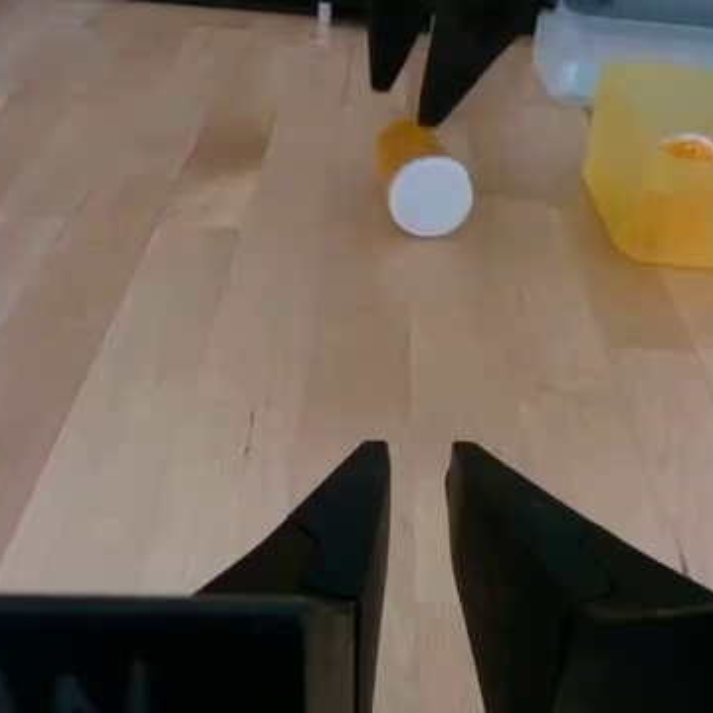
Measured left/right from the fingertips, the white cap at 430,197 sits 2.6 centimetres to the right.
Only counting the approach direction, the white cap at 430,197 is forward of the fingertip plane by 26.4 centimetres.
